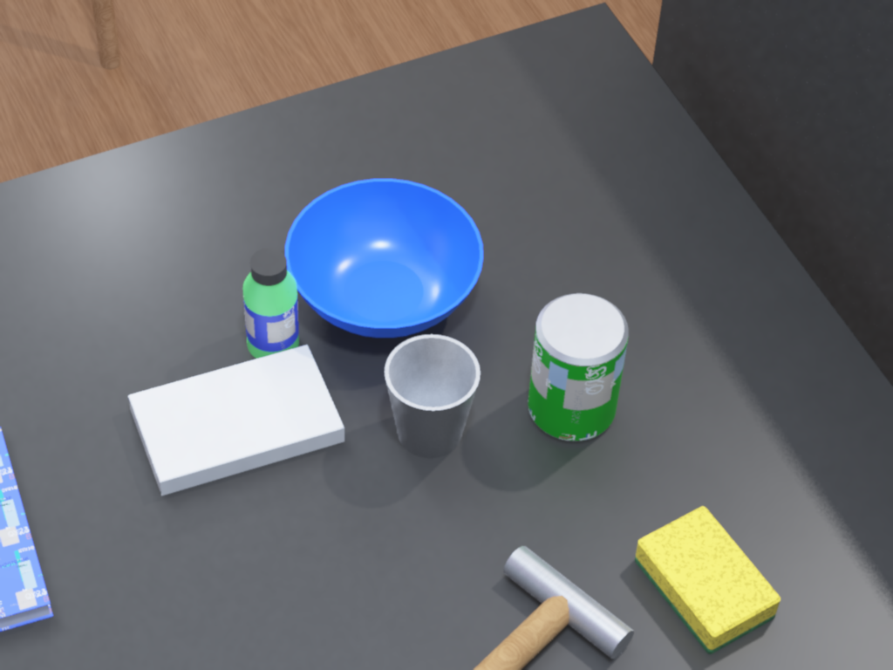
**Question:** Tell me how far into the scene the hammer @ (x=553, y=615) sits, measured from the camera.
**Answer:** 5.0 ft

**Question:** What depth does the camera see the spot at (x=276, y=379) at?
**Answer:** 5.5 ft

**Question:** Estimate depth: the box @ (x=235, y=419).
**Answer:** 5.4 ft

